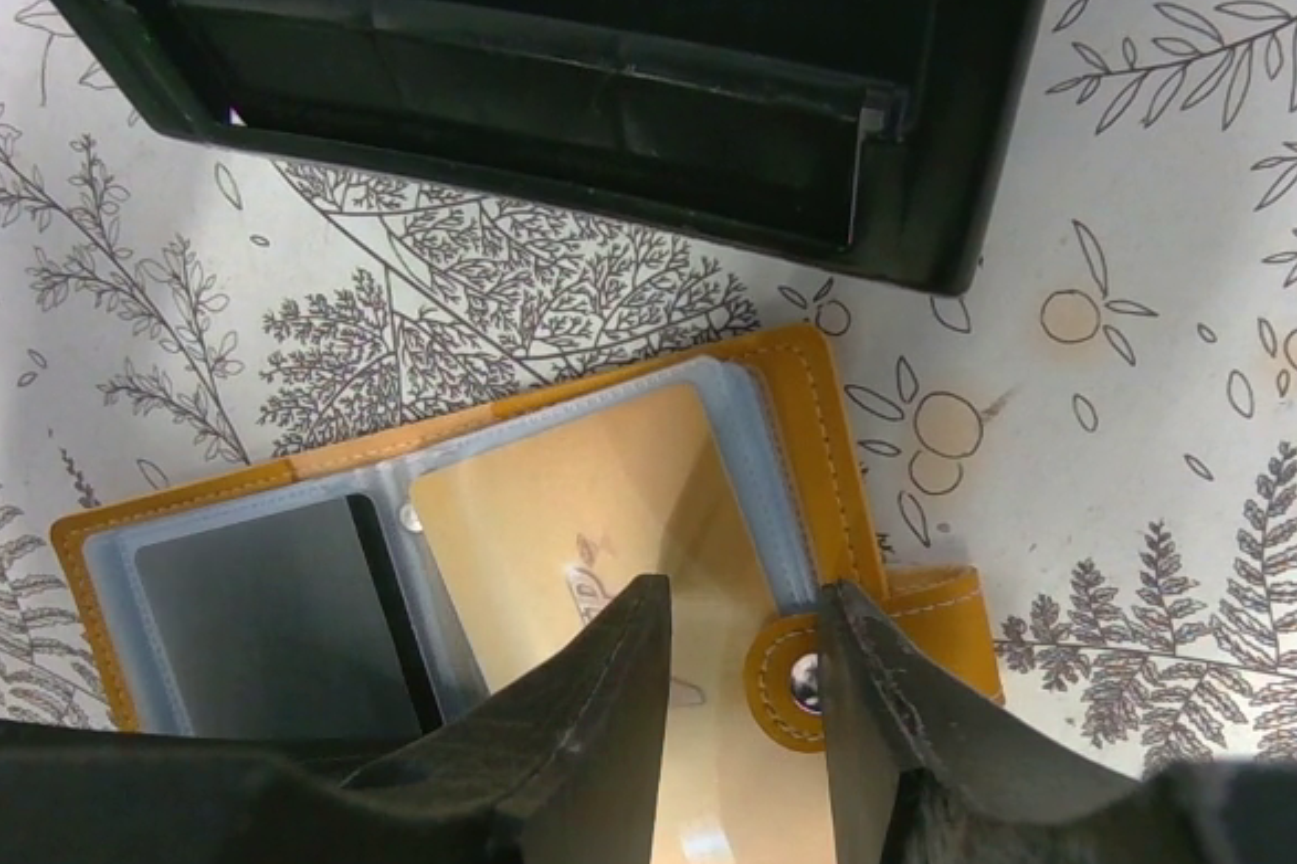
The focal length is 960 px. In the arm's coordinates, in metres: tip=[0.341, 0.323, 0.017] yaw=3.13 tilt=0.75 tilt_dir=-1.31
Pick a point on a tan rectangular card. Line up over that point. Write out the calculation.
Tan rectangular card: at (597, 504)
Spot straight below the gripper: (749, 593)
Offset right in the picture ≈ -0.024 m
Offset up in the picture ≈ 0.014 m
Picture right, in the arm's axes = (cos(yaw), sin(yaw)) = (cos(3.13), sin(3.13)) = (-1.000, 0.012)
Picture up, in the arm's axes = (-sin(yaw), cos(yaw)) = (-0.012, -1.000)
Move = offset right * picture right + offset up * picture up = -0.024 * (-1.000, 0.012) + 0.014 * (-0.012, -1.000) = (0.024, -0.014) m
Target = tip + move = (0.341, 0.323) + (0.024, -0.014) = (0.365, 0.309) m
Length of the move = sqrt(0.024^2 + (-0.014)^2) = 0.028 m
Lined up before the move (within 0.02 m)? 0.028 >= 0.02, so no
